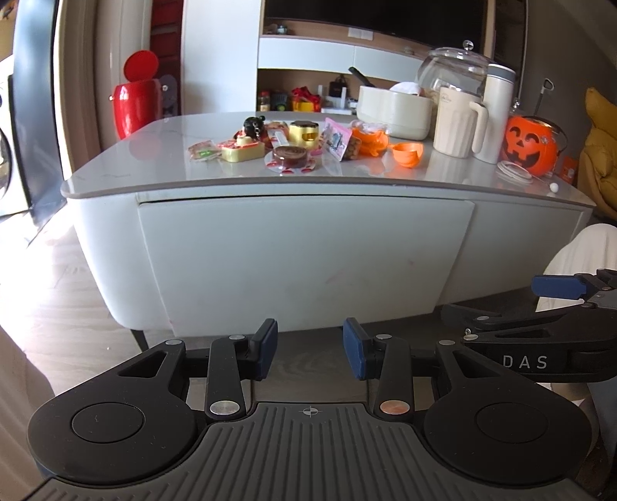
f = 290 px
How far is the point at [155, 142] beyond the point at [414, 195] as seen from the camera (meters)? Answer: 0.103 m
How long would a straight line from the point at [266, 227] to the point at [155, 142] be (meters)? Answer: 0.319 m
What's the length of the vector from the point at [391, 254] to the point at [135, 49] (meters)? Answer: 1.647 m
